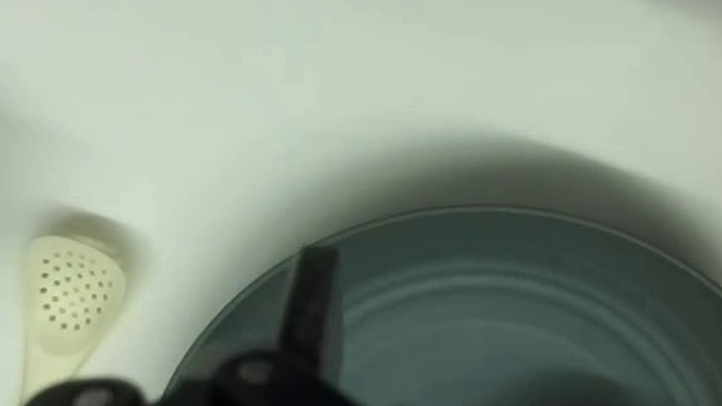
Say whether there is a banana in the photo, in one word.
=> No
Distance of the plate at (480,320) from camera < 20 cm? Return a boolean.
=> false
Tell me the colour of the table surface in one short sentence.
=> The table surface is white.
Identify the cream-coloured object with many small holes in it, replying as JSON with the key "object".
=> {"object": "slotted spoon"}
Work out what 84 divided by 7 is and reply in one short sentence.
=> 84 divided by 7 is 12.
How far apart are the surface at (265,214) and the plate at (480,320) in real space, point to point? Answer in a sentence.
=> Going straight from the surface at (265,214) to the plate at (480,320) covers 9.0 cm.
